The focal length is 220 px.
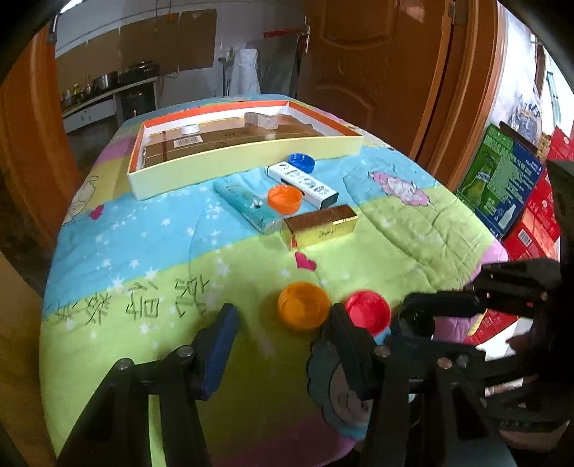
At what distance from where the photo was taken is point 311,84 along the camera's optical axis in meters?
0.902

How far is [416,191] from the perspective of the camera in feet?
0.828

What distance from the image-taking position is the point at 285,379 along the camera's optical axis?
104 mm

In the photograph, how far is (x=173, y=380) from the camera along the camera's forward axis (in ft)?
0.192

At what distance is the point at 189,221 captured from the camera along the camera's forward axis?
6.79 inches

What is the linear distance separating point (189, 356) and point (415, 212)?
0.817 feet

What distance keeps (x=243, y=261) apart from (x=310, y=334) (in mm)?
67

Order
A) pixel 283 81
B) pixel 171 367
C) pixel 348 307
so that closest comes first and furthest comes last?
pixel 171 367 → pixel 348 307 → pixel 283 81

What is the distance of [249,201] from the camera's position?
0.180m

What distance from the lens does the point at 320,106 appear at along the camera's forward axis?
909 mm

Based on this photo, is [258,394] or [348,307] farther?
[348,307]

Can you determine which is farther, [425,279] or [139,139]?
[139,139]

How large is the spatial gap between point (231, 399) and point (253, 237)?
0.376 ft

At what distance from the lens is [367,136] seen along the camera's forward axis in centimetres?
38.2

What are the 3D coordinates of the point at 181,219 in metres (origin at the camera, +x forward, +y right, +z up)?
(0.173, -0.088, 0.027)

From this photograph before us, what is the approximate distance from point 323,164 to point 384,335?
20.8 centimetres

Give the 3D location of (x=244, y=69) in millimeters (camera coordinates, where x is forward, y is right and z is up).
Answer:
(1078, -269, 1207)

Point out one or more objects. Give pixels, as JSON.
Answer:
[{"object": "brown wooden door", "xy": [377, 65]}]
